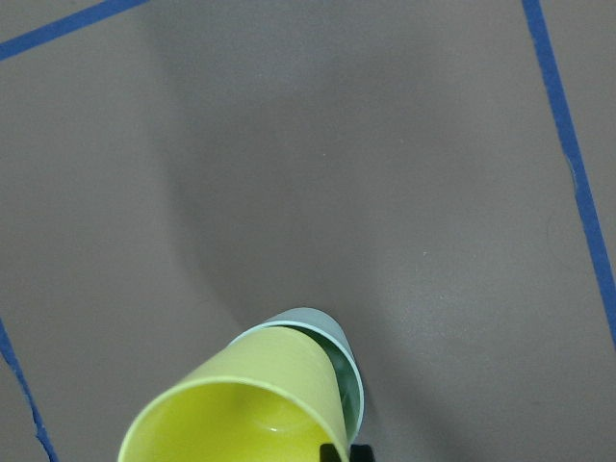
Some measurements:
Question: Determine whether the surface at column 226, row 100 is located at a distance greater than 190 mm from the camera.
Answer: yes

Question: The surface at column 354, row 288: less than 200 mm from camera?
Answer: no

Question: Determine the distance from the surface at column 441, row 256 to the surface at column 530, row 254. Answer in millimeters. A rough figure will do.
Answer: 57

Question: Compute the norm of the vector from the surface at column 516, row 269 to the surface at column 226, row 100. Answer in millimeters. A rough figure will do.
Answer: 218

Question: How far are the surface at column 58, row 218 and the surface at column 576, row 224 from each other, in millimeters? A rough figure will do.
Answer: 344

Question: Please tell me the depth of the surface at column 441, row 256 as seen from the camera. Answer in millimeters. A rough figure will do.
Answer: 292

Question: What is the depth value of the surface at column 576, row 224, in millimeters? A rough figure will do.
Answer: 284

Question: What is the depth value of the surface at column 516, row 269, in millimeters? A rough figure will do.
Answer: 290

